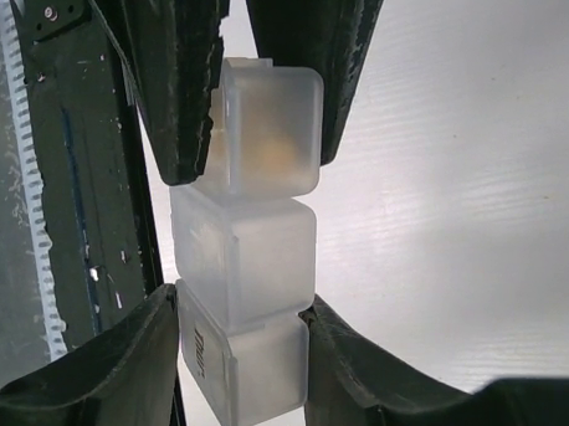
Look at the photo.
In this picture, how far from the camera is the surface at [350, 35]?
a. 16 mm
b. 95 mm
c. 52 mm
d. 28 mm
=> b
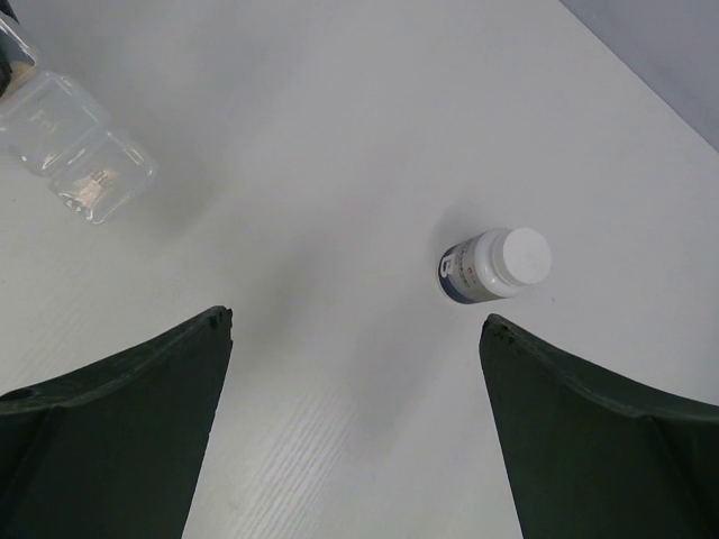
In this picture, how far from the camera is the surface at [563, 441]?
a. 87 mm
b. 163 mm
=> a
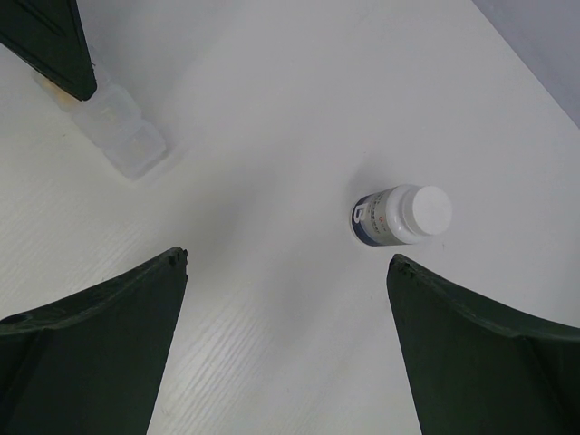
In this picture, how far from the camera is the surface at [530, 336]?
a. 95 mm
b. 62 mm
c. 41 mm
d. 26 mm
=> b
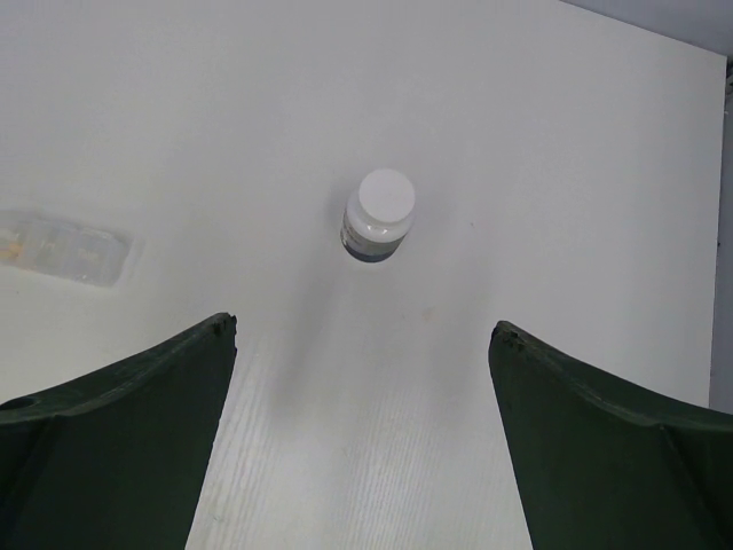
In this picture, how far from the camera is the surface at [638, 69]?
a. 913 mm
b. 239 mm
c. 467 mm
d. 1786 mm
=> c
